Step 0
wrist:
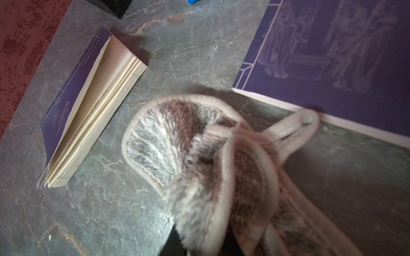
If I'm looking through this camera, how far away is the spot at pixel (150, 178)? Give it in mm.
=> 114 millimetres
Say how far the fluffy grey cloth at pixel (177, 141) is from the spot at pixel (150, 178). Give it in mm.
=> 43 millimetres
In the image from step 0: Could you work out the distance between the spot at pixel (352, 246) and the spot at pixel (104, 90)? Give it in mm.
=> 229 millimetres
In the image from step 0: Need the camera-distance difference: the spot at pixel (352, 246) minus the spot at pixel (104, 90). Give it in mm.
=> -95 millimetres
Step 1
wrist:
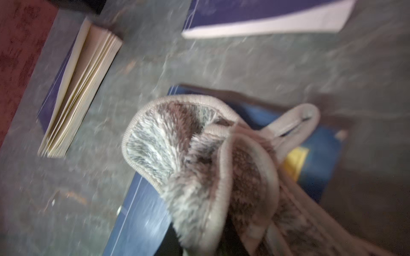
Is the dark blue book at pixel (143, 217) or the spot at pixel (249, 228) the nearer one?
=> the spot at pixel (249, 228)
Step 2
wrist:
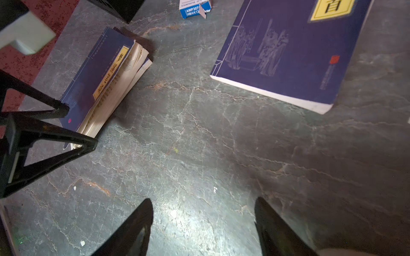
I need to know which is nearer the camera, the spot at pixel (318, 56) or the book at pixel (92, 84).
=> the spot at pixel (318, 56)
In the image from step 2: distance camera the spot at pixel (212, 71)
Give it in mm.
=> 192 millimetres
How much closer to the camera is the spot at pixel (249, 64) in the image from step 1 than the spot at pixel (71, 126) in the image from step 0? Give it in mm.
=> 48 millimetres
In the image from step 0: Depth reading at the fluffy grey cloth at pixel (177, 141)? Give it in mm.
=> 93 millimetres
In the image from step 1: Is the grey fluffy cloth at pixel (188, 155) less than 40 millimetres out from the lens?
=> no
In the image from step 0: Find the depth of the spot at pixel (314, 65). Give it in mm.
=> 94 millimetres
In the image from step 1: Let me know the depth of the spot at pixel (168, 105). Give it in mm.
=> 111 millimetres
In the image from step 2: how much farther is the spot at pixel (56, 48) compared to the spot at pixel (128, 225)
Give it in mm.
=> 314 millimetres
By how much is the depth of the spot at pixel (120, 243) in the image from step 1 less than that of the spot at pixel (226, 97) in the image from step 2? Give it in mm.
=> 50 millimetres
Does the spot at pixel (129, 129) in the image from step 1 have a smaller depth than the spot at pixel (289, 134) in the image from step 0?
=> no
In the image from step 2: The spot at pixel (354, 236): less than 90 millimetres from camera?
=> no
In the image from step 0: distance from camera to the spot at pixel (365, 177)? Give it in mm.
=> 81 millimetres
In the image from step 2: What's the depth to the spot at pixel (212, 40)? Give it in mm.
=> 213 millimetres
